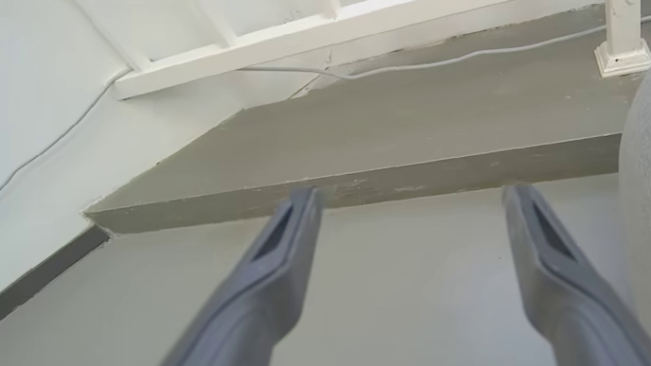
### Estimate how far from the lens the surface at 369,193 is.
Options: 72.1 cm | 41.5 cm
72.1 cm

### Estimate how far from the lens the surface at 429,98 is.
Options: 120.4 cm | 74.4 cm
74.4 cm

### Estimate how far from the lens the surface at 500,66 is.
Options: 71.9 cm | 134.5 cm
71.9 cm

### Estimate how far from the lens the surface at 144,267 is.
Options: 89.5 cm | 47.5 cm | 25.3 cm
89.5 cm

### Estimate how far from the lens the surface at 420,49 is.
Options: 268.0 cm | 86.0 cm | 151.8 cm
86.0 cm

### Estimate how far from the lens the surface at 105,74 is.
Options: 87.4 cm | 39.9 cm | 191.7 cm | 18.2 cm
87.4 cm

